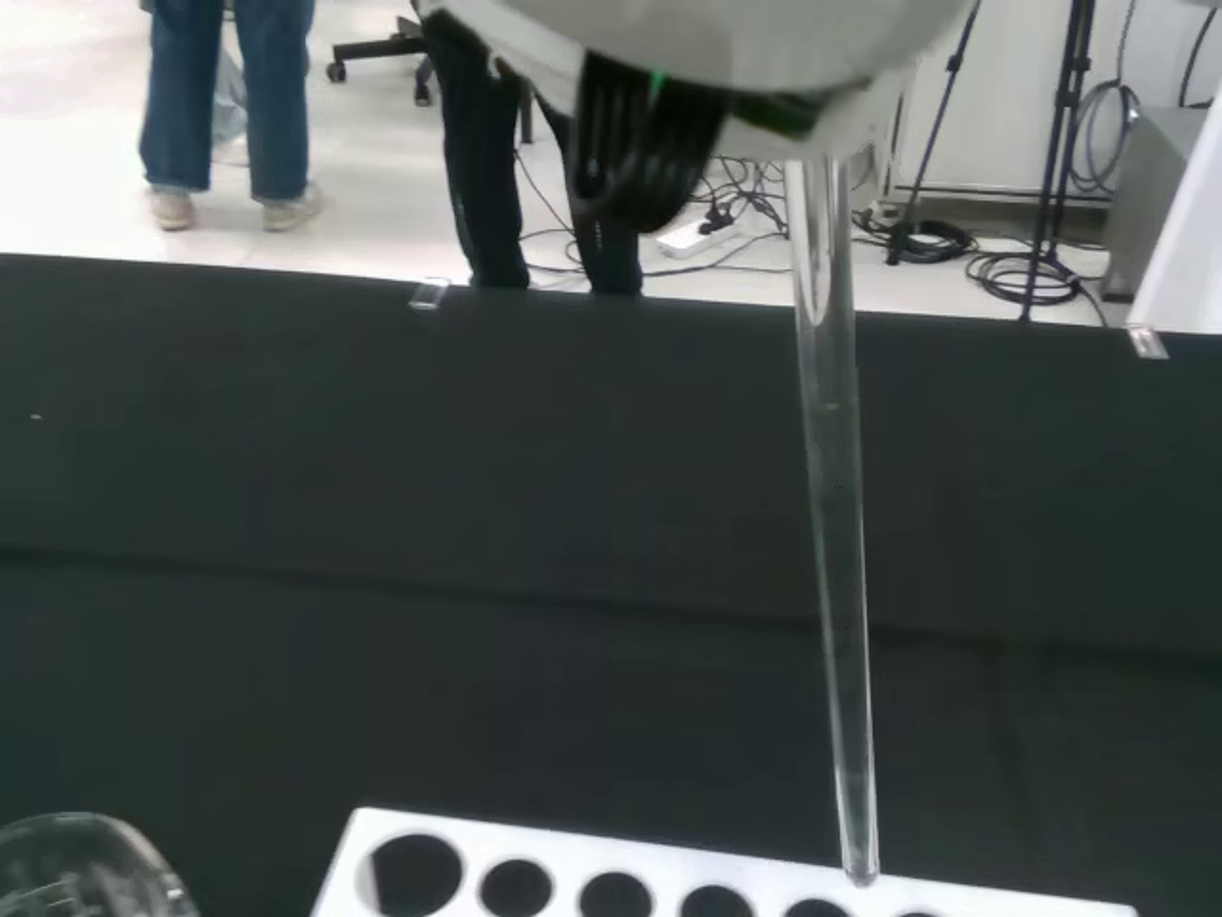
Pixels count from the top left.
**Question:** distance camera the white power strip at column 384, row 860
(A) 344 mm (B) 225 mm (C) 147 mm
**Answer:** A

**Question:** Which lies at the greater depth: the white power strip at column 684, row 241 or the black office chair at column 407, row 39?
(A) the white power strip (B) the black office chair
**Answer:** B

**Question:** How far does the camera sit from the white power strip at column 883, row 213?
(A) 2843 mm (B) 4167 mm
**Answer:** A

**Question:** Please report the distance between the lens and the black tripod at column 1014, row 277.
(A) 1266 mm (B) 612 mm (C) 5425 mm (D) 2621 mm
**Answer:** D

